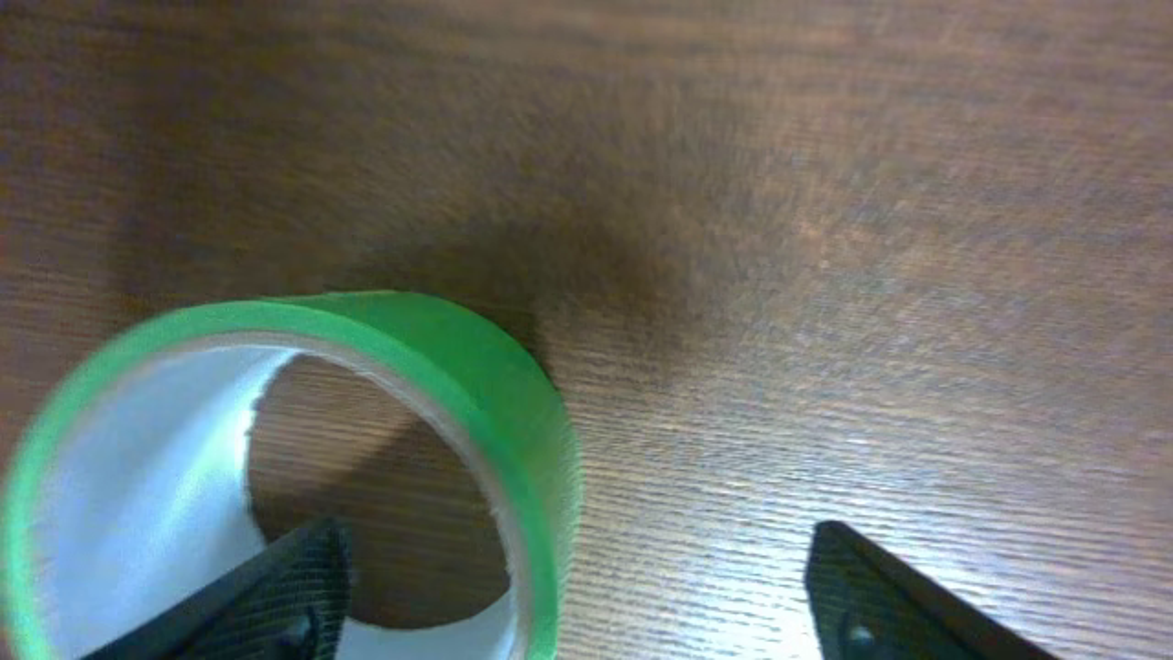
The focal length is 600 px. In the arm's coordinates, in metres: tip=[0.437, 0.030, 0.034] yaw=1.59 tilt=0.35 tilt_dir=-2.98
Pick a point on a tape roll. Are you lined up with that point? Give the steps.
Tape roll: pixel (129, 519)
Where the gripper would land: (581, 534)
Offset right in the image ~ -0.083 m
Offset up in the image ~ -0.001 m
Image right, in the arm's axes = (cos(yaw), sin(yaw)) = (cos(1.59), sin(1.59)) = (-0.019, 1.000)
Image up, in the arm's axes = (-sin(yaw), cos(yaw)) = (-1.000, -0.019)
Move = offset right * image right + offset up * image up = -0.083 * (-0.019, 1.000) + (-0.001) * (-1.000, -0.019) = (0.003, -0.083) m
Goal = tip + move = (0.437, 0.030) + (0.003, -0.083) = (0.440, -0.053) m
Distance to move = sqrt(0.003**2 + (-0.083)**2) = 0.083 m
Lined up (within 0.02 m)? 0.083 >= 0.02, so no
